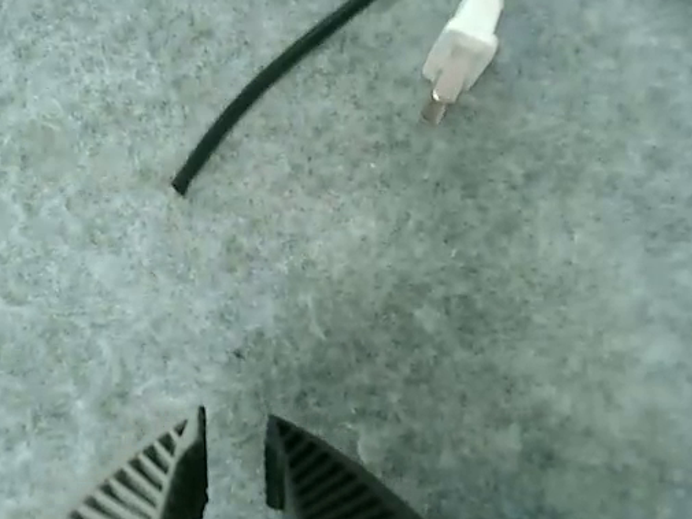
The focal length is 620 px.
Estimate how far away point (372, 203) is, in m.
0.152
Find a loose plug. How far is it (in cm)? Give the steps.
Pixel: (461, 44)
Endpoints: (436, 43), (482, 72)
Apparent size = sqrt((482 - 436)^2 + (72 - 43)^2) = 54 px
Actual size: about 1.3 cm
Depth = focal length * actual size / apparent size = 620 * 1.3 / 54 = 14.9 cm
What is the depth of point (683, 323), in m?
0.140
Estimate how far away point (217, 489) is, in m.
0.140
